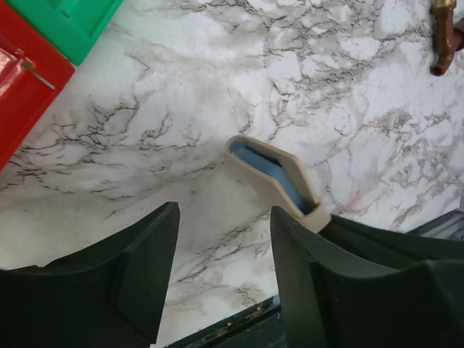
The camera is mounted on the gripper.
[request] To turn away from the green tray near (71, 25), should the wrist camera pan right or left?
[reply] right
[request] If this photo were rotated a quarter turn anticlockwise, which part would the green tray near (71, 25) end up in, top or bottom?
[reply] bottom
